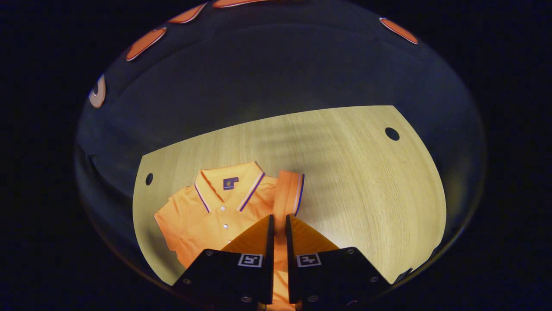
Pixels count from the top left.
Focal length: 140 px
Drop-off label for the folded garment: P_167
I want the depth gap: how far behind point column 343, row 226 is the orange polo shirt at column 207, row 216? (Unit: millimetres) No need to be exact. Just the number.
37
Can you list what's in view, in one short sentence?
I can see an orange polo shirt, a light wood tabletop with dark round holes, a dark floor and the gripper's two jaws.
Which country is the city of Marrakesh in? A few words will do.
Morocco, in North Africa
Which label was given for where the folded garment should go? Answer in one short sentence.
The folded garment should go to P_167.
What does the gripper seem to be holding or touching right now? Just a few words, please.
Part of an orange shirt
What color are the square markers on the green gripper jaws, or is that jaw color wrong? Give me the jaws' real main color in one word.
Black
